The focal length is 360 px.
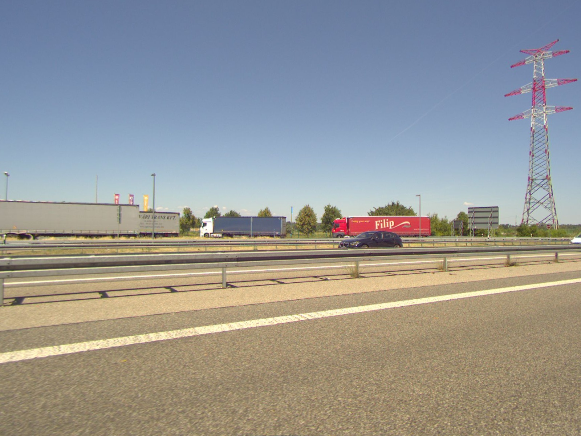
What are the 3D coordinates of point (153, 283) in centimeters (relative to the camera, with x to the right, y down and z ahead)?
(-306, 140, 787)

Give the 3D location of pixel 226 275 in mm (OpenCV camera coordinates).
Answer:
(-1709, 1464, 9486)

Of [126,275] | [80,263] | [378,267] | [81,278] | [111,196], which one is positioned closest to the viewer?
[80,263]

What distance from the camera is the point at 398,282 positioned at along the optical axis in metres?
8.80

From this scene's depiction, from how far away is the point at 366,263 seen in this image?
1300 centimetres

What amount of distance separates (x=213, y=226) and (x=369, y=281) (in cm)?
6080

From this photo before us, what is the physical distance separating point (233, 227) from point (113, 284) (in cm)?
5863

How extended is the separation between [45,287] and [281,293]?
4.89m

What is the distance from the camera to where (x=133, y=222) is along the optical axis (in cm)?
3905

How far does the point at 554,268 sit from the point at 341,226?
4977cm

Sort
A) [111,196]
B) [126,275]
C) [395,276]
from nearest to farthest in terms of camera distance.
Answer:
[126,275] < [395,276] < [111,196]

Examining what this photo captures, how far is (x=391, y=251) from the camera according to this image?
34.7ft

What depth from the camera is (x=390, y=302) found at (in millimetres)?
6548

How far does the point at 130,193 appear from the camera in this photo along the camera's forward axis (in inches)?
2845

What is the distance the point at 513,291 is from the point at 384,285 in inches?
108

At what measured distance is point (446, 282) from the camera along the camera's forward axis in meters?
8.92

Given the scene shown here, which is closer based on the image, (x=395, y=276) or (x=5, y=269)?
(x=5, y=269)

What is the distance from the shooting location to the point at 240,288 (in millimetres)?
7415

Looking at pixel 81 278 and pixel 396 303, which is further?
pixel 81 278

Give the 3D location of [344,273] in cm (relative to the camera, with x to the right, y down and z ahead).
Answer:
(151, 151, 1011)

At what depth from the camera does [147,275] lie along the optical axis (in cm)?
902

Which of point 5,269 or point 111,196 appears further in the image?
point 111,196

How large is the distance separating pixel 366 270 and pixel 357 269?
1.07 meters
